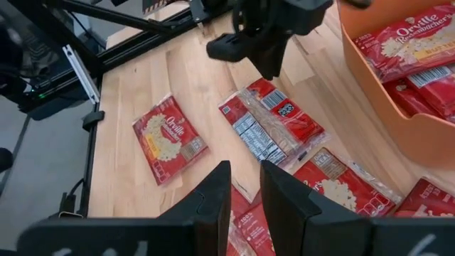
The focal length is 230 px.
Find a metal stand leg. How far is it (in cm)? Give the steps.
Position in the image: (76, 63)
Edge pixels: (66, 45), (97, 101)
Span in the image = √((97 - 66)² + (101 - 45)²) = 64 px
Real span ≈ 15.3 cm
Distance from the camera = focal length · real span / span in the image = 230 · 15.3 / 64 = 55.0 cm
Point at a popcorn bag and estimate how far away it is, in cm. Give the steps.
Position in the image: (173, 144)
Edge pixels: (144, 153), (189, 122)
Span in the image = √((189 - 144)² + (153 - 122)²) = 55 px
Real span ≈ 10.2 cm
Distance from the camera = focal length · real span / span in the image = 230 · 10.2 / 55 = 42.7 cm
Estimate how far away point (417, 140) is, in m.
0.239
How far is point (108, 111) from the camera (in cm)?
54.4
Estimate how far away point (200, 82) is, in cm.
48.4
